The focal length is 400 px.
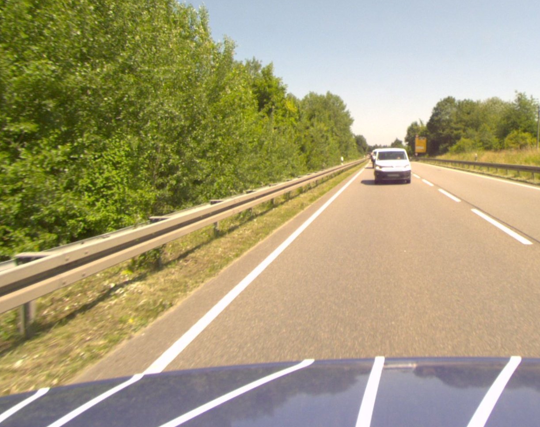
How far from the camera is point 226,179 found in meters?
13.7

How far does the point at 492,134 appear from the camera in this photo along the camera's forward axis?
182 ft

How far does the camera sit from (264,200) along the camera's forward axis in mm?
9930

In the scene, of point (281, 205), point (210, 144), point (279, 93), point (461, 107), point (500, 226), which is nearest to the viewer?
point (500, 226)

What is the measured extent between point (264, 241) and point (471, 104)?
68170mm

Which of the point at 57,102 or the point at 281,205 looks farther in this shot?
the point at 281,205

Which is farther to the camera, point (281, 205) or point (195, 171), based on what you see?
point (281, 205)

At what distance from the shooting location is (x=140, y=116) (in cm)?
938

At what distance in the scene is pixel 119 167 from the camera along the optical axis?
8531 mm

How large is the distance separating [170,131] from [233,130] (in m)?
4.45

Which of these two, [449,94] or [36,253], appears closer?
[36,253]

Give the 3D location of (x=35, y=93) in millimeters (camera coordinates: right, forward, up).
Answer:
(-2948, 6198, 1638)

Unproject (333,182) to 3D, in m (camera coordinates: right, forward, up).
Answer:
(3.59, 21.84, 1.64)

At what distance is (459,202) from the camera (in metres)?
11.5

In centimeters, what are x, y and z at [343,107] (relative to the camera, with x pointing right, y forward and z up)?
(1358, 7149, 1921)

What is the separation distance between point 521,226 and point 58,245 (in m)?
8.31

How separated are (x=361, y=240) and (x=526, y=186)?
37.9 feet

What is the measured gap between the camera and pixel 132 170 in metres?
8.94

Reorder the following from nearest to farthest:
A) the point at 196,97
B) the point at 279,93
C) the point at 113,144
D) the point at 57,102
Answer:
the point at 57,102 → the point at 113,144 → the point at 196,97 → the point at 279,93

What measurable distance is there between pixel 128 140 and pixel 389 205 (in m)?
7.10

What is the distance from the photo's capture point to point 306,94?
74.0 metres

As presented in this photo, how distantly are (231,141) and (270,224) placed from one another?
20.8 feet

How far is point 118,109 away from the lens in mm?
7786
